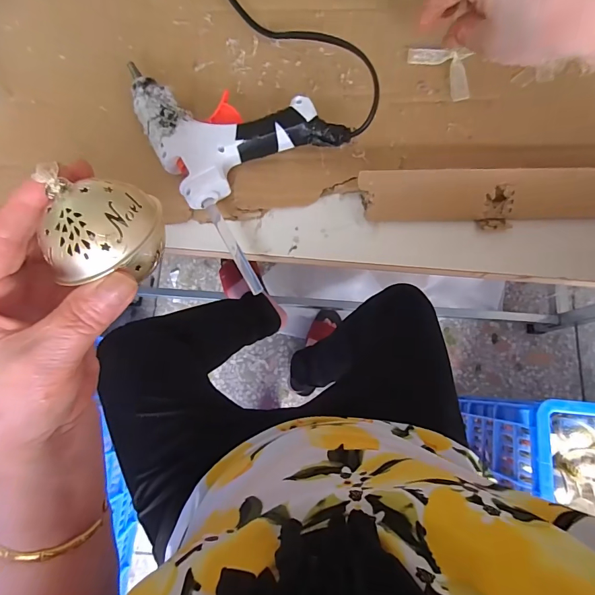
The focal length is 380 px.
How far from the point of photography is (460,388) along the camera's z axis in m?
1.02

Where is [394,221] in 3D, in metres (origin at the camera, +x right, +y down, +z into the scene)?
(0.069, -0.054, 0.272)

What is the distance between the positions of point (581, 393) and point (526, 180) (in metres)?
1.01

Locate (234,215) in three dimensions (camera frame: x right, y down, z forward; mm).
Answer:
(-45, -59, 274)

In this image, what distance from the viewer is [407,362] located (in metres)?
0.55

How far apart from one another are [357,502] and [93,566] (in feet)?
0.53

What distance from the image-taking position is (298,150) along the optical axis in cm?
27.9

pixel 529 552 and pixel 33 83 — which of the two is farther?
pixel 33 83

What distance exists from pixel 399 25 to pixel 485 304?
2.867 ft

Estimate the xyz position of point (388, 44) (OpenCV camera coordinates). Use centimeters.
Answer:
(7.1, -19.9, 29.9)

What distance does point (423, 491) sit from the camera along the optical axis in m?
0.21

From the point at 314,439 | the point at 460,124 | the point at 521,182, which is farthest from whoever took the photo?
the point at 314,439

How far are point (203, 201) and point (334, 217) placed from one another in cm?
9.2

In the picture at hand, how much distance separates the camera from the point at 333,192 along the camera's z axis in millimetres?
277

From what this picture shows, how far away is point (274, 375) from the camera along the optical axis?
40.07 inches

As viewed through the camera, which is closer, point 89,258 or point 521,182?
point 89,258

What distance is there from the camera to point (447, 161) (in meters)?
0.27

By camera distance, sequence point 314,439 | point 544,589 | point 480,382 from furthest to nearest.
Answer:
point 480,382 > point 314,439 > point 544,589

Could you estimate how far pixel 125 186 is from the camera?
177mm

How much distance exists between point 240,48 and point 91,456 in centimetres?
30.6

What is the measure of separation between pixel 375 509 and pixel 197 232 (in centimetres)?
20.9

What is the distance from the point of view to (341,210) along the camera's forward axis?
27.7 cm
